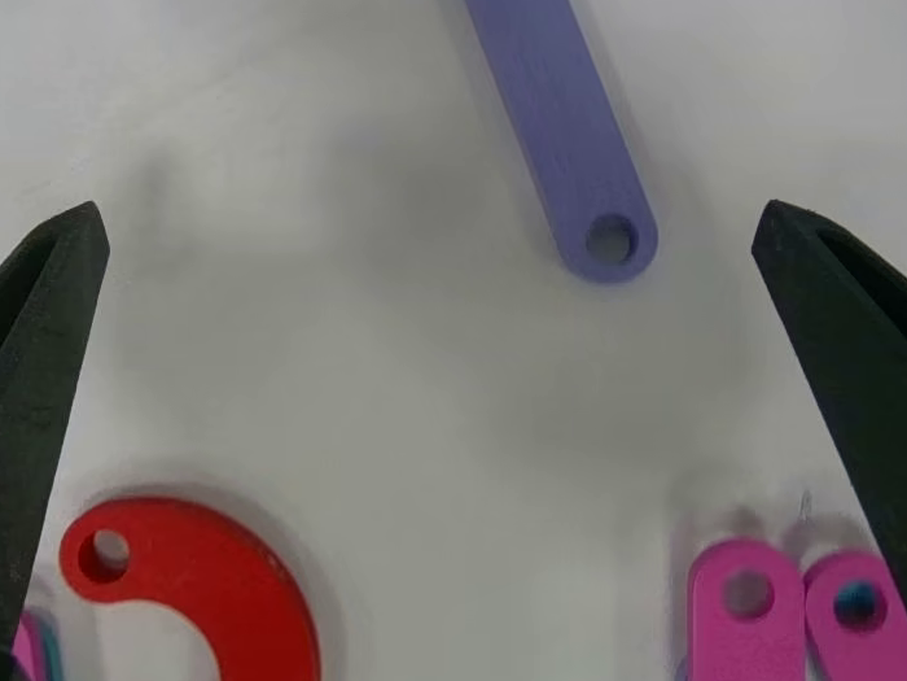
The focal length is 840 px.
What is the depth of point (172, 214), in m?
0.169
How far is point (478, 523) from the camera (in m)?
0.164
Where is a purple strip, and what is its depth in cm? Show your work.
Position in the image: (543, 66)
Edges: (496, 88), (590, 53)
Size in the image = √((590 − 496)² + (88 − 53)²) = 100 px
True size ≈ 1.9 cm
Distance = focal length × true size ÷ size in the image = 840 × 1.9 ÷ 100 = 16.0 cm
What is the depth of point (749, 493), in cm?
16.2
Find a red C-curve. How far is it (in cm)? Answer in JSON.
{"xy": [201, 616], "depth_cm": 15.8}
